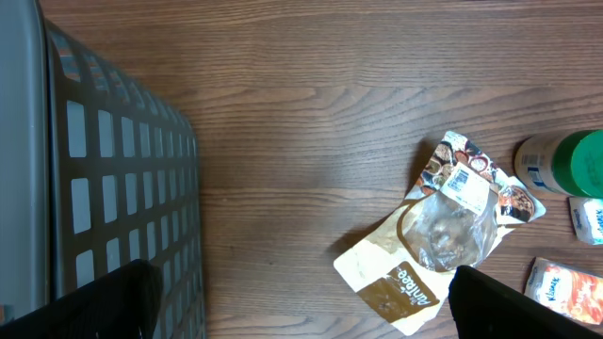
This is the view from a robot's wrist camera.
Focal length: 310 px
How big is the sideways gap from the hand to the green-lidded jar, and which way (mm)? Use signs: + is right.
+249
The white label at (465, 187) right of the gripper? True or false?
True.
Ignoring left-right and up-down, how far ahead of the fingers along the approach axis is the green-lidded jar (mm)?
199
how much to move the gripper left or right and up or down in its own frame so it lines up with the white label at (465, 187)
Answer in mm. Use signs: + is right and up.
+172, -85
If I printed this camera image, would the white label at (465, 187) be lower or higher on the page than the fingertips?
Higher.
